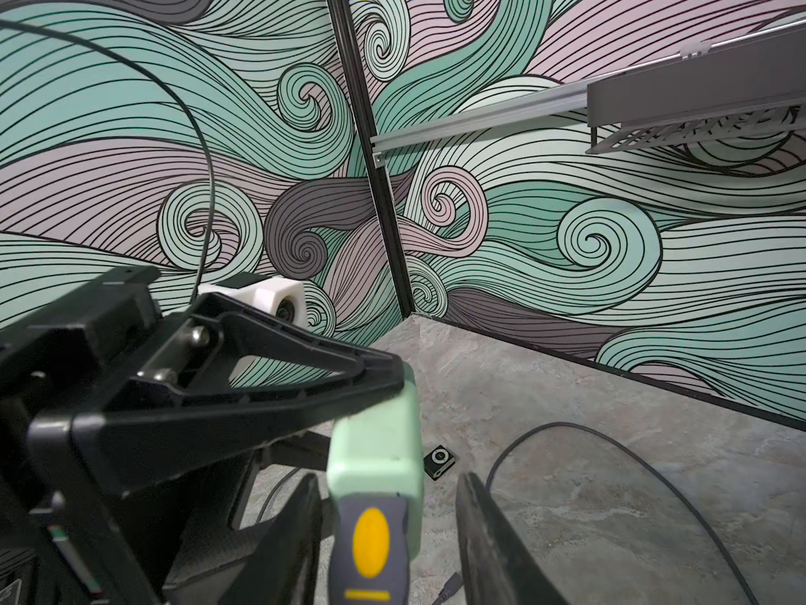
A list sorted from nearest to farthest from the camera puts the black music player at (437, 461) before the grey plug at (374, 545). Is that order wrong or correct?
=> wrong
If only the gripper can be moved, which way, left or right, should it go in the camera image to line up with the black music player at (437, 461)?
=> right
With view-space z negative in front of the camera, would the black music player at (437, 461) or the grey plug at (374, 545) have a z of smaller magnitude? Answer the black music player at (437, 461) or the grey plug at (374, 545).
=> the grey plug
